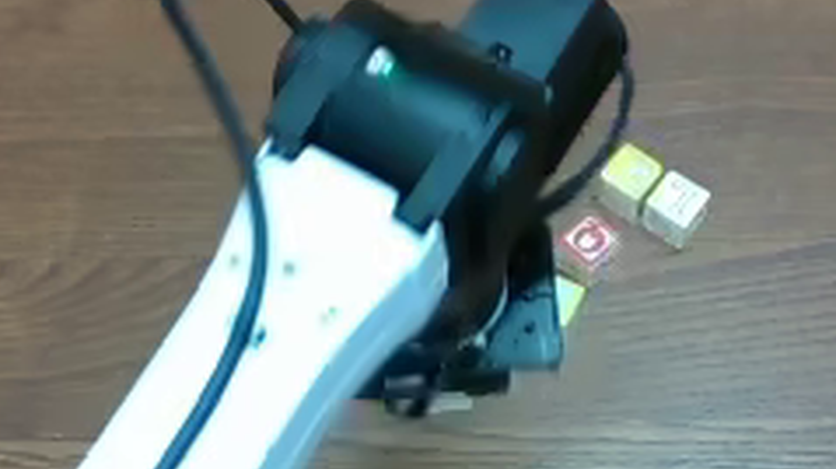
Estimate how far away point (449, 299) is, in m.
0.602
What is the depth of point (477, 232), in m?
0.535
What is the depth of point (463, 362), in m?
0.669
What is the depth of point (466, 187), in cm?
49.8
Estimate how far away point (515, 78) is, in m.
0.504
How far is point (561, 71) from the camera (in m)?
0.589
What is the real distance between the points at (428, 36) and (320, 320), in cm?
10.3
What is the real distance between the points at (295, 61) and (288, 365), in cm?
11.2
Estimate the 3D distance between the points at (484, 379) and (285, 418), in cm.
22.3
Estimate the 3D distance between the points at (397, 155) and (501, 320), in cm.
18.7
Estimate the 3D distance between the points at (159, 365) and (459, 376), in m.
0.216
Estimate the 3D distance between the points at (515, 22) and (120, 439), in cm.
21.9
